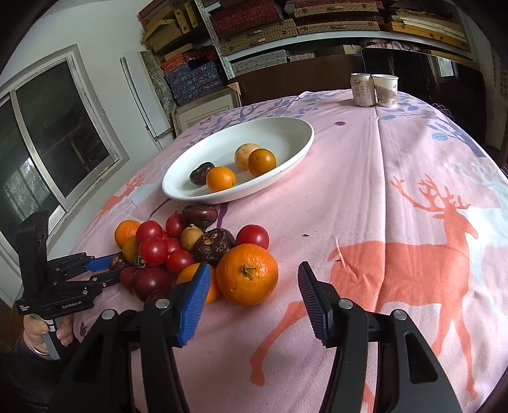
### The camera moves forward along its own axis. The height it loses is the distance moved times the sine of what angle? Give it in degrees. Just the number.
35

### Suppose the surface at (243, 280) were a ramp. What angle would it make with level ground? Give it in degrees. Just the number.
43

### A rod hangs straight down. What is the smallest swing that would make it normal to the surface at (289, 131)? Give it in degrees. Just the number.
37

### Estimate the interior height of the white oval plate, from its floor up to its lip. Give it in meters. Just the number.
0.032

